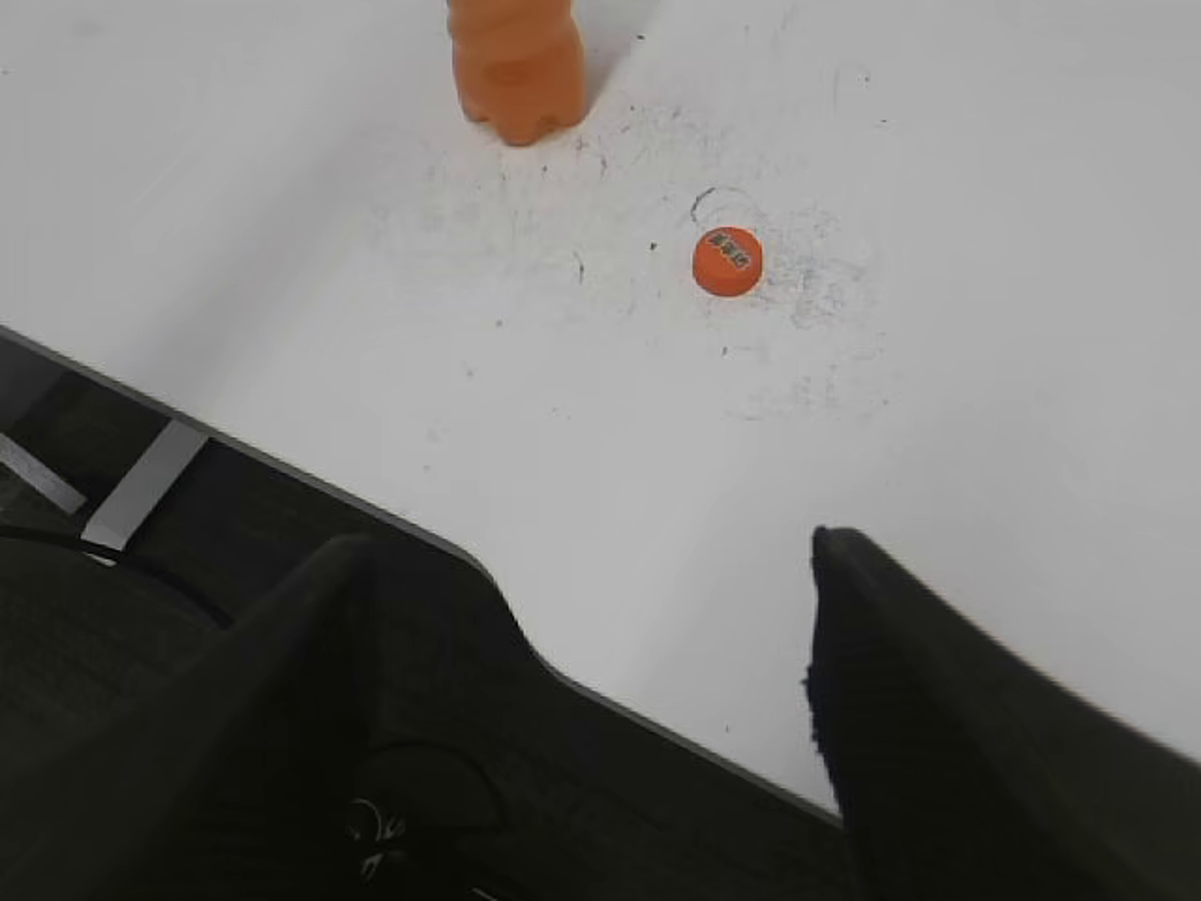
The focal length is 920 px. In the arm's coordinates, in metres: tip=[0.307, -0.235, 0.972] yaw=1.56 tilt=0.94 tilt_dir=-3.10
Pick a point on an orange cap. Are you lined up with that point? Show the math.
Orange cap: pixel (727, 261)
Where the gripper would land if lowered vertically: (633, 799)
Error right in the picture ≈ 0.048 m
Error up in the picture ≈ 0.208 m
Picture right, in the arm's axes = (cos(yaw), sin(yaw)) = (cos(1.56), sin(1.56)) = (0.011, 1.000)
Picture up, in the arm's axes = (-sin(yaw), cos(yaw)) = (-1.000, 0.011)
Move = error right × picture right + error up × picture up = 0.048 × (0.011, 1.000) + 0.208 × (-1.000, 0.011) = (-0.207, 0.050) m
Goal = tip + move = (0.307, -0.235) + (-0.207, 0.050) = (0.100, -0.185) m
Length of the move = √((-0.207)² + 0.050²) = 0.213 m
Lined up (within 0.02 m)? 0.213 ≥ 0.02, so no
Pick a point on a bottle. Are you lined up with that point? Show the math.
Bottle: pixel (518, 47)
Where the gripper would land if lowered vertically: (633, 799)
Error right in the picture ≈ -0.037 m
Error up in the picture ≈ 0.296 m
Picture right, in the arm's axes = (cos(yaw), sin(yaw)) = (cos(1.56), sin(1.56)) = (0.011, 1.000)
Picture up, in the arm's axes = (-sin(yaw), cos(yaw)) = (-1.000, 0.011)
Move = error right × picture right + error up × picture up = -0.037 × (0.011, 1.000) + 0.296 × (-1.000, 0.011) = (-0.296, -0.034) m
Goal = tip + move = (0.307, -0.235) + (-0.296, -0.034) = (0.011, -0.269) m
Length of the move = √((-0.296)² + (-0.034)²) = 0.298 m
Lined up (within 0.02 m)? 0.298 ≥ 0.02, so no
